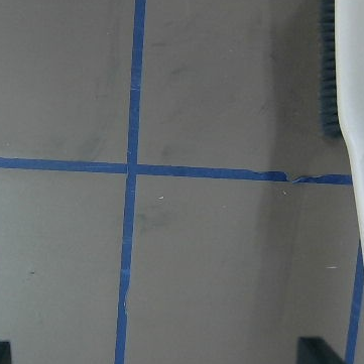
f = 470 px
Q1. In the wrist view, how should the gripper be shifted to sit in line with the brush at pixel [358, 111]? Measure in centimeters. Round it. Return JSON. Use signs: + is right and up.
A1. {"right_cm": 19, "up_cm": 10}

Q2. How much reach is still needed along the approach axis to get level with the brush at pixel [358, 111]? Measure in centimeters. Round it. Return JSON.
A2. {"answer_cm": 25}

